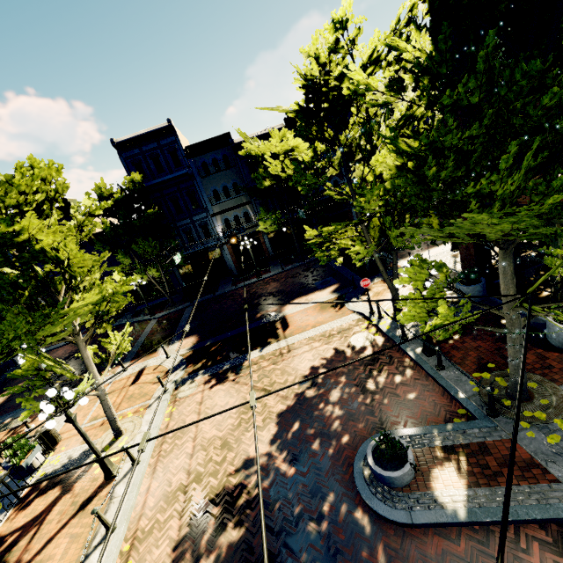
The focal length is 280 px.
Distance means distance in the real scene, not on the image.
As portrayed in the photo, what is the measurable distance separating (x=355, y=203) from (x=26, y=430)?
1846 cm

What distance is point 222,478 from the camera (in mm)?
8211

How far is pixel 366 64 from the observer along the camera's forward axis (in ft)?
29.1

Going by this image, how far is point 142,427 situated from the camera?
36.8 feet

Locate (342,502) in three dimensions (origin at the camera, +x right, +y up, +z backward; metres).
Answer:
(1.44, -5.20, -6.62)

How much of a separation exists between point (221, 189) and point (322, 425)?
22770 millimetres

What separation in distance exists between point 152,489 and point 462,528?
8.25 meters

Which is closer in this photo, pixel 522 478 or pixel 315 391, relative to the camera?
pixel 522 478

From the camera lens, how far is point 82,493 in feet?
30.2

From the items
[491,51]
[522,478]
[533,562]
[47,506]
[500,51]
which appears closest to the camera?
[491,51]

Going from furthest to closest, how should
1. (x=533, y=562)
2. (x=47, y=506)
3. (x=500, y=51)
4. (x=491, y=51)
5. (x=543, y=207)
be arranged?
(x=47, y=506), (x=500, y=51), (x=533, y=562), (x=543, y=207), (x=491, y=51)

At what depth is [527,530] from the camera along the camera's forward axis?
17.1 feet

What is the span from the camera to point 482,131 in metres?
4.09

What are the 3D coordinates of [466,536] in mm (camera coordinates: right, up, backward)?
(3561, -4898, -5414)

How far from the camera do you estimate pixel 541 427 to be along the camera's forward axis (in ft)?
21.6

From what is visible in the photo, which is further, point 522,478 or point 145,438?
point 522,478

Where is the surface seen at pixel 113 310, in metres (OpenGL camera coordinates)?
(-5.77, -1.01, -9.64)

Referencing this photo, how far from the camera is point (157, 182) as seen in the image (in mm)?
24766

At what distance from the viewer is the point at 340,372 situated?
35.0 ft

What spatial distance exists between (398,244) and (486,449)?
22.3ft

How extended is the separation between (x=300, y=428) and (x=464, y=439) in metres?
4.45

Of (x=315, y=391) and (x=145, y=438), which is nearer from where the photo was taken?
(x=145, y=438)

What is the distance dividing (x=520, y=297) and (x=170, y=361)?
16.0m
